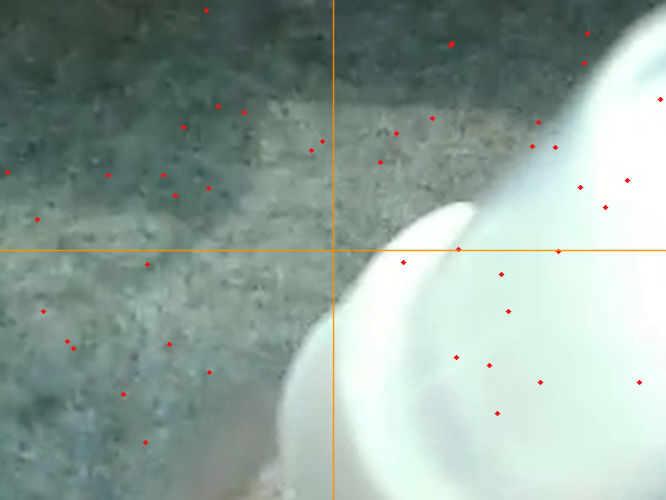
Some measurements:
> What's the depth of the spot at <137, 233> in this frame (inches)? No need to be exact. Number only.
9
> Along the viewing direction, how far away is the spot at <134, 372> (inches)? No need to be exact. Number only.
8
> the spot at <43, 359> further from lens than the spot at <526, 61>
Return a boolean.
false
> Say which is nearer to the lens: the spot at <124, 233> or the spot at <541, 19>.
spot at <124, 233>
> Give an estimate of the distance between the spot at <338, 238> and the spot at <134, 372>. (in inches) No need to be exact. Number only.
2
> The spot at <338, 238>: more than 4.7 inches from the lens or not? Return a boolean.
true
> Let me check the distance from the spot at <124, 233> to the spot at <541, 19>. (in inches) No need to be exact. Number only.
4
